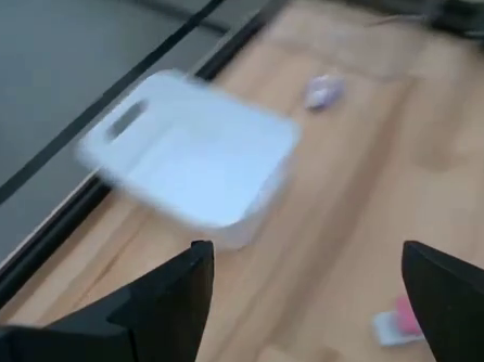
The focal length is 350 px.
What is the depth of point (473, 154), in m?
0.443
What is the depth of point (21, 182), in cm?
145.1
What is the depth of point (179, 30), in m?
1.939
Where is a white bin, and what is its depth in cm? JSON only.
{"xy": [188, 147], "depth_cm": 44.9}
